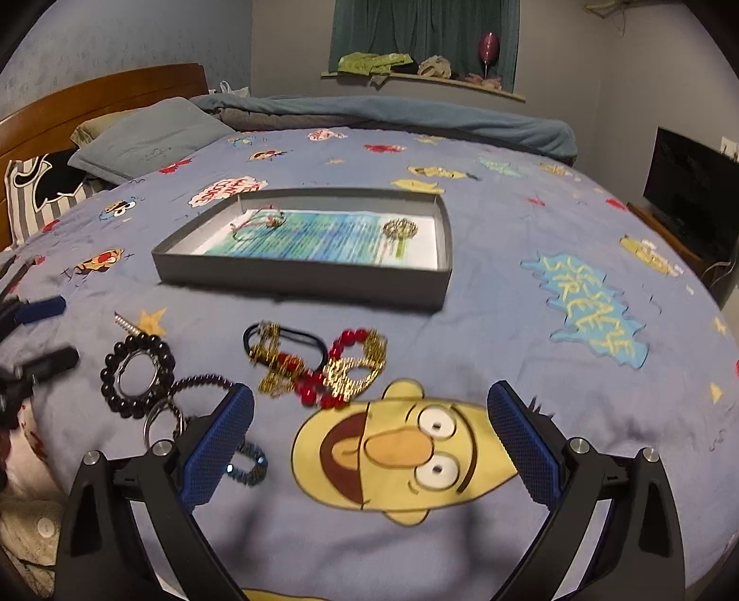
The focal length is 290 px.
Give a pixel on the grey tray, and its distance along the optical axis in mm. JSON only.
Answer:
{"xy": [301, 275], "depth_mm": 220}

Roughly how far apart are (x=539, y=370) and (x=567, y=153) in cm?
121.1

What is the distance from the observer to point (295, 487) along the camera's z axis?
13.1 cm

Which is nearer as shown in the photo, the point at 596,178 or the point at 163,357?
the point at 163,357

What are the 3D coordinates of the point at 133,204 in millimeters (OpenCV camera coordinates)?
(-533, -222, 472)

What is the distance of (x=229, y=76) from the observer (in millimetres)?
1551

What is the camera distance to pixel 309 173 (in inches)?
22.06

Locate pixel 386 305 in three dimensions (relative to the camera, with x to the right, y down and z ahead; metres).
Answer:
(0.013, 0.003, 0.225)

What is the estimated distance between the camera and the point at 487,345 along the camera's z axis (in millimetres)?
190

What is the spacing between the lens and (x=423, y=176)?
542 millimetres

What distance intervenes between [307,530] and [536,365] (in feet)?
0.594

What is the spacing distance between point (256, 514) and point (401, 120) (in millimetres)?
1277

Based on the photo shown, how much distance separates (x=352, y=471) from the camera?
0.135 meters

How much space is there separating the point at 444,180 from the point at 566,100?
2.227m

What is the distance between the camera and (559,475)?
53mm

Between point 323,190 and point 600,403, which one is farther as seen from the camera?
point 323,190

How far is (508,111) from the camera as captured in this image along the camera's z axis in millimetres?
1747

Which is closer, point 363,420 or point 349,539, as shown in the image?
point 349,539
